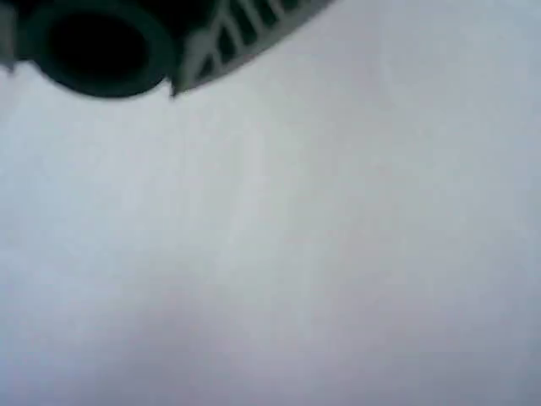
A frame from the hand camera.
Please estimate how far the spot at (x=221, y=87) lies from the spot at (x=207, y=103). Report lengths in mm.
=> I get 10mm.
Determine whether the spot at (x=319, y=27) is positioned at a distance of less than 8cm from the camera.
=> Nope
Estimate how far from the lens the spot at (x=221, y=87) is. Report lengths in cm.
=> The spot at (x=221, y=87) sits about 18.5cm away.
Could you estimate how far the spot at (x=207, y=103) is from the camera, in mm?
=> Estimated at 188mm.
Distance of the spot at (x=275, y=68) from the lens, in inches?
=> The camera is 7.1in from the spot at (x=275, y=68).
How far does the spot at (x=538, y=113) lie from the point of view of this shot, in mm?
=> About 180mm from the camera.
